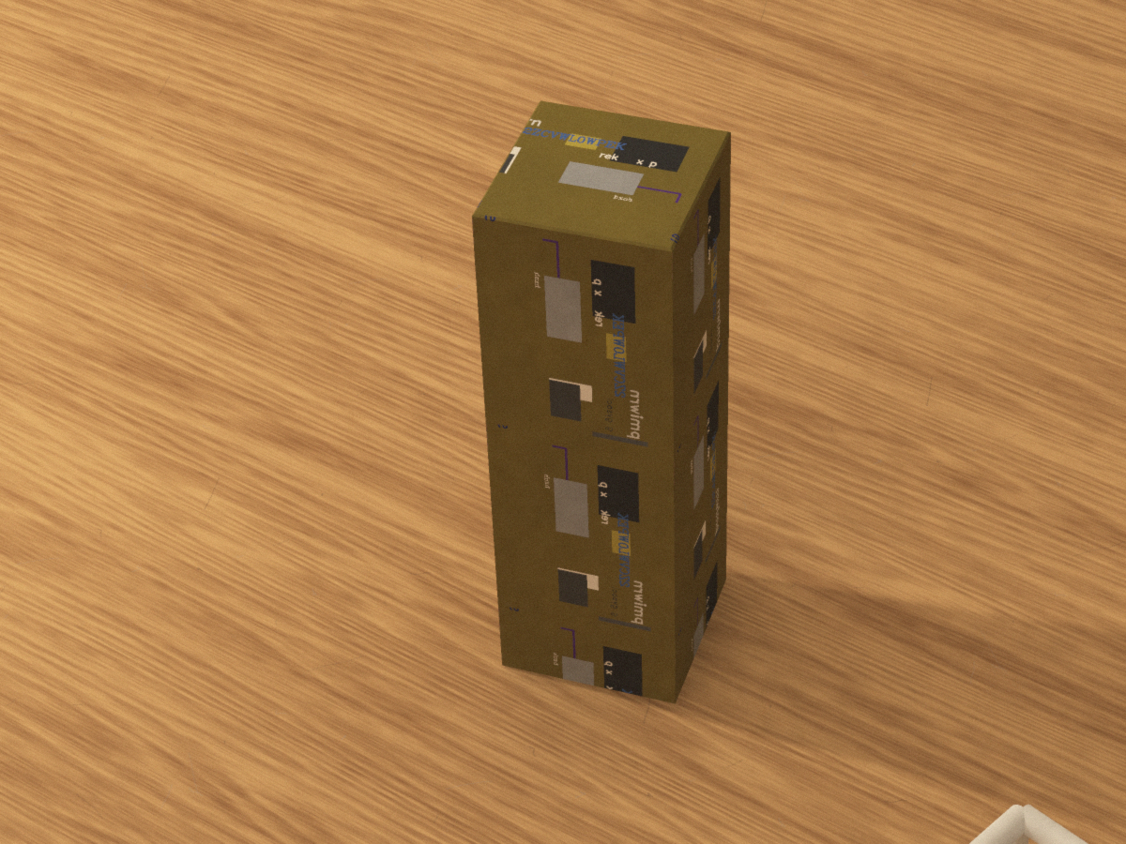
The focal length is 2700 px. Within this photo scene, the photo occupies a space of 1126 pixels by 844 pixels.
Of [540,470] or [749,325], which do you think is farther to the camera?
[749,325]

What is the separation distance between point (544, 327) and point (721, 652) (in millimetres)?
178

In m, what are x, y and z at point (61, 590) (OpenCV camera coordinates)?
(-0.193, 0.065, 1.040)

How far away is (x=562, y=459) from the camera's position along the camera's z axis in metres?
0.922

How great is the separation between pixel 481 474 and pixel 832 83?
0.314 m

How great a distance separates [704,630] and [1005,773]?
12.6 cm

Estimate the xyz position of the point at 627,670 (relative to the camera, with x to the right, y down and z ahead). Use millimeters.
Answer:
(23, 91, 981)

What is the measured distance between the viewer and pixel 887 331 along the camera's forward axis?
1.142 meters

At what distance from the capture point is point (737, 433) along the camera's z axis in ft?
3.595

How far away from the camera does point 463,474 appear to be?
108.2 centimetres

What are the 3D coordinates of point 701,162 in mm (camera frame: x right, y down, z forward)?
(45, -85, 881)

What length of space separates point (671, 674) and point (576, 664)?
3.7cm

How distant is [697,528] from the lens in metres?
0.963

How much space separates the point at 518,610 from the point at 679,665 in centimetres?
6.2

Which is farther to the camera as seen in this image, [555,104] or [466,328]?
[466,328]

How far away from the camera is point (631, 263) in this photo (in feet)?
2.807

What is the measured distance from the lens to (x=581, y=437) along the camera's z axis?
2.993ft

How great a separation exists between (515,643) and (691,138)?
210 mm

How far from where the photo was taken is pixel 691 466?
933 mm

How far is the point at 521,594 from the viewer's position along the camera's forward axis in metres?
0.972

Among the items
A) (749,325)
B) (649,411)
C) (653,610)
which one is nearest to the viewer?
(649,411)

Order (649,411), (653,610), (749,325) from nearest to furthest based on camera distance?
(649,411) < (653,610) < (749,325)

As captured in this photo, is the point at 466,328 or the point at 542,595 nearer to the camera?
the point at 542,595
